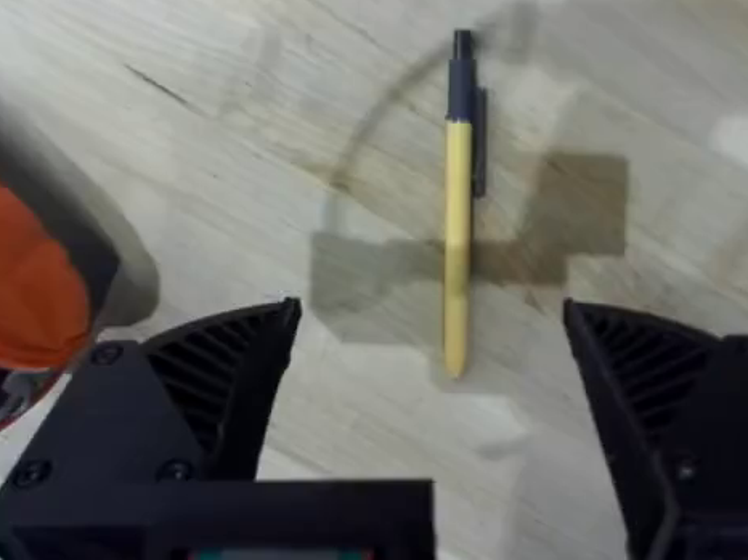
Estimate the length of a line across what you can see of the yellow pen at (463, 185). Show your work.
Real span ≈ 14.7 cm
Opposite edges: (458, 376), (468, 31)
Span in the image = √((468 − 458)² + (376 − 31)²) = 345 px
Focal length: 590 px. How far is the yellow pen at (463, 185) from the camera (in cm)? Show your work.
Depth = focal length × real span / span in the image = 590 × 14.7 / 345 = 25.1 cm
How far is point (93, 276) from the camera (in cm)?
28.7
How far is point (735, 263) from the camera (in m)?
0.242
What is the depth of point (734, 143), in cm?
22.9
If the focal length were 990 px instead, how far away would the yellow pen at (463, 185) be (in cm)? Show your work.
Depth = focal length × real span / span in the image = 990 × 14.7 / 345 = 42.2 cm
